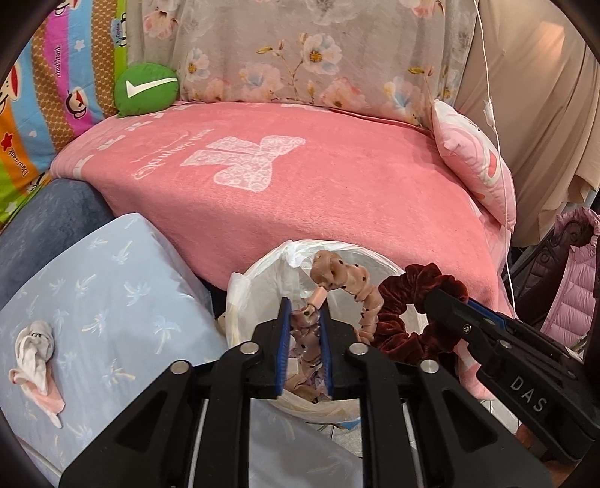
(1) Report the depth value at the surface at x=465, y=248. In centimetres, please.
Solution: Roughly 34.2 cm
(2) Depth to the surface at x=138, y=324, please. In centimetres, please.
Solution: Roughly 22.7 cm
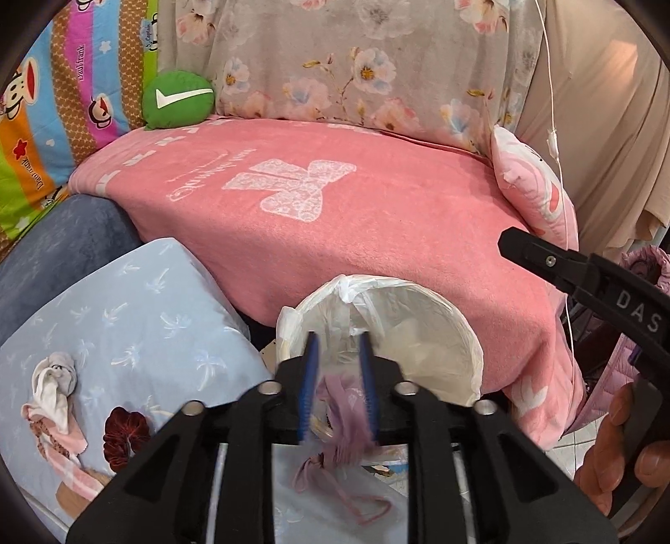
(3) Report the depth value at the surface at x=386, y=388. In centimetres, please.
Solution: Roughly 8.5 cm
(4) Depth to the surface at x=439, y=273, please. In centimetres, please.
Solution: Roughly 36.0 cm
